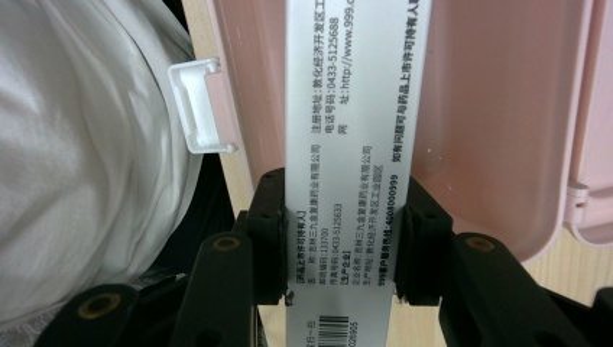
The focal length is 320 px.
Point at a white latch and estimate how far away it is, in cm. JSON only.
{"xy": [201, 125], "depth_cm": 16.4}
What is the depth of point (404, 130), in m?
0.073
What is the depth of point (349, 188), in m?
0.078
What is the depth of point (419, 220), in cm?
7.3
